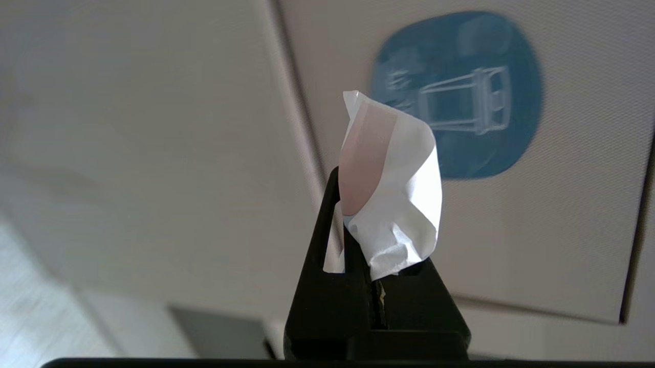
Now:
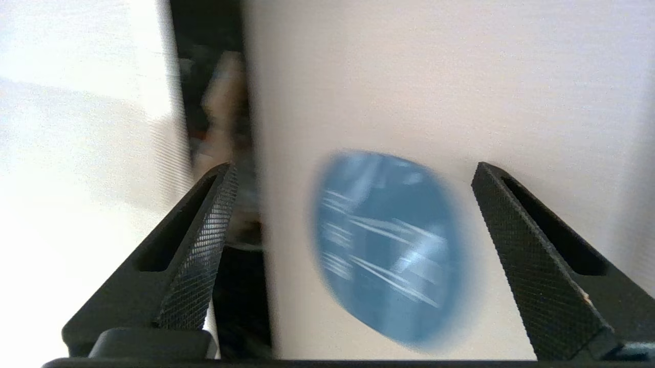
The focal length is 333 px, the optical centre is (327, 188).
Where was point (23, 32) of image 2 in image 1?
out of view
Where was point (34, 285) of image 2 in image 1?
[180, 197]
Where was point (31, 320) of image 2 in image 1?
[179, 229]
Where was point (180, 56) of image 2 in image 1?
out of view
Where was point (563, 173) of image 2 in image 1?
out of view
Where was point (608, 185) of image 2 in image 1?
out of view
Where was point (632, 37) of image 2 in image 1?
out of view
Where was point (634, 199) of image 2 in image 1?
out of view
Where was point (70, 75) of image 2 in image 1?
out of view
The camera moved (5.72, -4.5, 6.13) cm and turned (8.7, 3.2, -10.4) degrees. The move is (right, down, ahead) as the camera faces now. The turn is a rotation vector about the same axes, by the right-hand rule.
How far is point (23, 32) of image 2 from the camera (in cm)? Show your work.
Match in image 1: out of view, so can't triangulate
Depth ~ 15.9 cm
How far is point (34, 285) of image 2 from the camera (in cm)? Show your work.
Match in image 1: (180, 197)
Lens distortion: small
Corrected for the turn = (180, 197) rotated by (-8.7, -3.2, 10.4) degrees = (152, 219)
Disparity in x = 152 - 34 = 118 px
Pixels from centre = 152 - 327 = -175 px
Depth = (focal length * move right - pixels from centre * move ahead) / disparity = (333 * 5.72 - (-175) * 6.13) / 118 = (1904.76 - (-1072.75)) / 118 = 2977.51 / 118 = 25.2 cm
